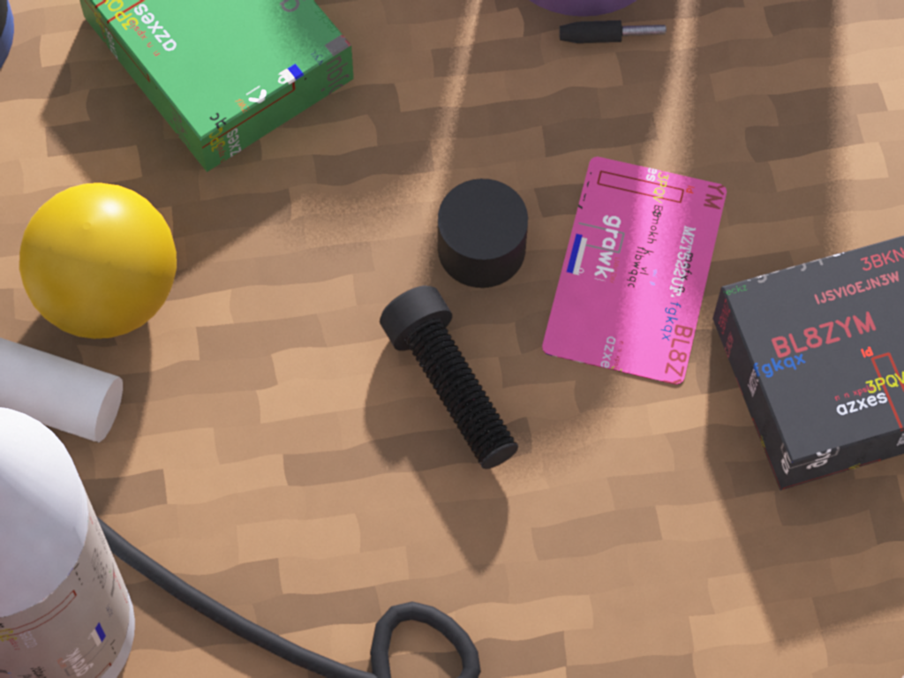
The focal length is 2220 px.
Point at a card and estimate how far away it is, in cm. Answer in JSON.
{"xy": [635, 270], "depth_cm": 83.9}
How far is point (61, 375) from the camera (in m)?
0.794
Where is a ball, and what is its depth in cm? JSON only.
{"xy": [97, 260], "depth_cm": 78.1}
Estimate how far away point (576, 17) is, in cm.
88.5
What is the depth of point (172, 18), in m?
0.852
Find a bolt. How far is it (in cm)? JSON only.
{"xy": [448, 371], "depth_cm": 80.3}
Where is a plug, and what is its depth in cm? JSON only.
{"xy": [605, 31], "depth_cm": 87.3}
